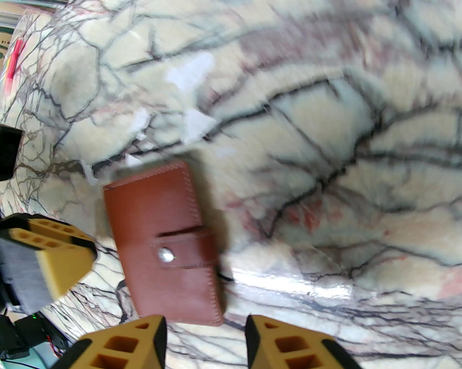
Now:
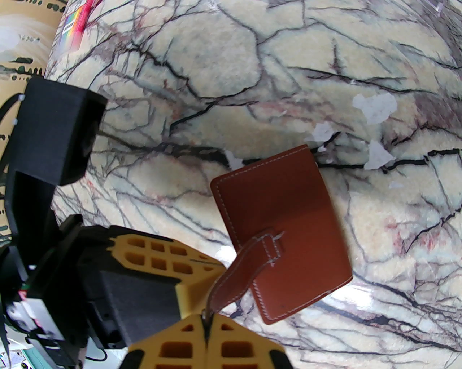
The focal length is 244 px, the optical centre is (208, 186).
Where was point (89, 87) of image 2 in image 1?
[15, 126]
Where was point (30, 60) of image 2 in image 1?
out of view
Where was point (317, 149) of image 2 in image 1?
[138, 139]
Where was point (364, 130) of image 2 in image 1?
[178, 103]
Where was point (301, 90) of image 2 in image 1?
[124, 87]
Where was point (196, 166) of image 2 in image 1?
[68, 179]
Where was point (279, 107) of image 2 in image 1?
[110, 109]
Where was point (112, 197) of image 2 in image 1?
hidden
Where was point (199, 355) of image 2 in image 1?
on the gripper
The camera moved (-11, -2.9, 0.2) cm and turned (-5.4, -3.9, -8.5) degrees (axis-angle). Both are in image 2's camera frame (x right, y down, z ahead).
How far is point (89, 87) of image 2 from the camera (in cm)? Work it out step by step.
Match in image 1: (15, 126)
Lens distortion: too large to triangulate
Depth ≈ 29.6 cm
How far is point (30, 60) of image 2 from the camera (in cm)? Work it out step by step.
Match in image 1: out of view, so can't triangulate
Depth ≈ 39.9 cm
